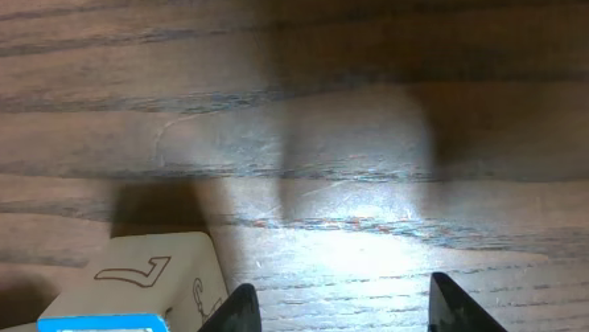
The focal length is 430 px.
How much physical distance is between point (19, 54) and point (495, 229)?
0.403 ft

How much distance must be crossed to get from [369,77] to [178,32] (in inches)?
1.70

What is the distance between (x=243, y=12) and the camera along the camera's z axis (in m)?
0.093

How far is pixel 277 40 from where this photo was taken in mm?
94

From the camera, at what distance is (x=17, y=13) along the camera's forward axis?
101 millimetres

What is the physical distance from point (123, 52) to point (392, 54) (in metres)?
0.061

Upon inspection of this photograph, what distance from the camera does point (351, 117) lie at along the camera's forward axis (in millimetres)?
98

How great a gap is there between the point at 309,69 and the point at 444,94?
0.031 meters

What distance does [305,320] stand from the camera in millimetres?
127

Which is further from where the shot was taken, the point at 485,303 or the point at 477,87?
the point at 485,303

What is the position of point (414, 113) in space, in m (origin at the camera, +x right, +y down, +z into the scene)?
(0.027, -0.012, 0.095)

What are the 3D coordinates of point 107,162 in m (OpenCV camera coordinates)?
(-0.047, -0.001, 0.114)

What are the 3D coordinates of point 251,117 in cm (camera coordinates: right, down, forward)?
(-1.0, -1.2, 10.2)

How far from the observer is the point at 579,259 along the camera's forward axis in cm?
10.4

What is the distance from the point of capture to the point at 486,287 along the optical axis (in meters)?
0.112

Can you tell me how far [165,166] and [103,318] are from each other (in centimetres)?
3.7

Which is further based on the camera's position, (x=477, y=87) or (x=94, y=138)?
(x=94, y=138)

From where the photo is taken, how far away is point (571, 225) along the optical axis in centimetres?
10.1

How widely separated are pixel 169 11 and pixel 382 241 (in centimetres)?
7.5

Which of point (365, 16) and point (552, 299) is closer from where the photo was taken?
point (365, 16)

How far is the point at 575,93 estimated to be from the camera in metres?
0.088
